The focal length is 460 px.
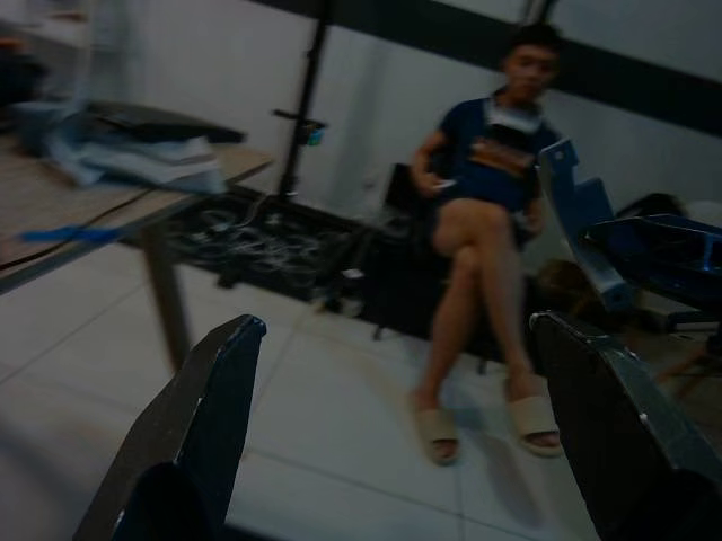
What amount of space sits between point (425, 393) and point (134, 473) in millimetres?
1269

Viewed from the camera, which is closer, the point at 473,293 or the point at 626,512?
the point at 626,512

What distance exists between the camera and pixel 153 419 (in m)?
0.072

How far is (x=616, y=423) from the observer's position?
0.251 ft

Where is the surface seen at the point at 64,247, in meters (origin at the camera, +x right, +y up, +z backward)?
(-0.227, 0.013, -0.341)

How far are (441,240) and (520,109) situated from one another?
553mm

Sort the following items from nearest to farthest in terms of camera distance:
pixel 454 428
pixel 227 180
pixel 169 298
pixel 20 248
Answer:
1. pixel 20 248
2. pixel 227 180
3. pixel 169 298
4. pixel 454 428

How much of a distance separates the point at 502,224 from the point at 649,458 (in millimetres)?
1182

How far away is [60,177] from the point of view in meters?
0.447

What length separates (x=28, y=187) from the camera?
413mm

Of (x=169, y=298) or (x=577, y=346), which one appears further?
(x=169, y=298)

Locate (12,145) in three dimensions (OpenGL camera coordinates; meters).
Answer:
(-0.390, 0.130, -0.501)

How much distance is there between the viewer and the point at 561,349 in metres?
0.095

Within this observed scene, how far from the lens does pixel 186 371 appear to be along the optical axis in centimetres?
8.3

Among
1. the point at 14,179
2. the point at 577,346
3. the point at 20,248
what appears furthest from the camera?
the point at 14,179

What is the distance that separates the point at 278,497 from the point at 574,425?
3.271 feet

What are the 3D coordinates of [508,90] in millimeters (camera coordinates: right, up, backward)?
(462, 577, -1527)

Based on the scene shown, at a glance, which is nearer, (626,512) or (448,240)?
(626,512)

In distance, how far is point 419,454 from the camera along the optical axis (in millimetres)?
1161

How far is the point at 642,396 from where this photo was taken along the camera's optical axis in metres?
0.074

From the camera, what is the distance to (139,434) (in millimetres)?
70

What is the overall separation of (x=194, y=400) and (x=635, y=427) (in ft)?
0.230

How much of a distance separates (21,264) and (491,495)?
1.109 meters
